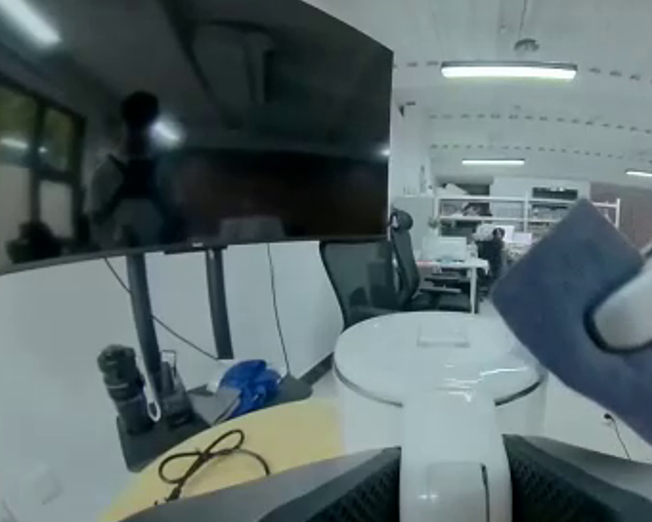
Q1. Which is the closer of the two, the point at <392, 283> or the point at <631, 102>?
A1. the point at <392, 283>

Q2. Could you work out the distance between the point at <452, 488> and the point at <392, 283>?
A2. approx. 1.61 m

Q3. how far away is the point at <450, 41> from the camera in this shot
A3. approx. 2.19 m

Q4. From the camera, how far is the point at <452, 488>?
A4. approx. 0.07 m

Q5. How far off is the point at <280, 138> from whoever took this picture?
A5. approx. 0.77 m

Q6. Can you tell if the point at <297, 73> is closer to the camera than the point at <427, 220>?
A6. yep

